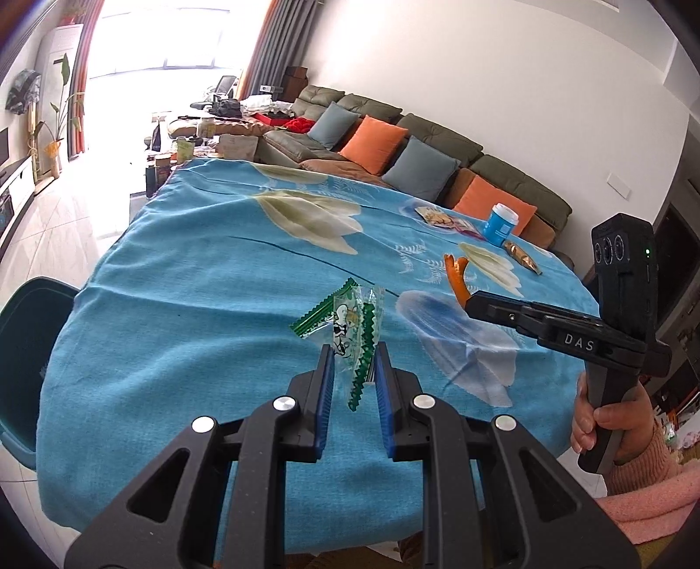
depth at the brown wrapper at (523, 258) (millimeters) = 422
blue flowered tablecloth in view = Yes.
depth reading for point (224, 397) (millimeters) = 114
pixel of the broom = Not in frame.
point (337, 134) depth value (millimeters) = 1784
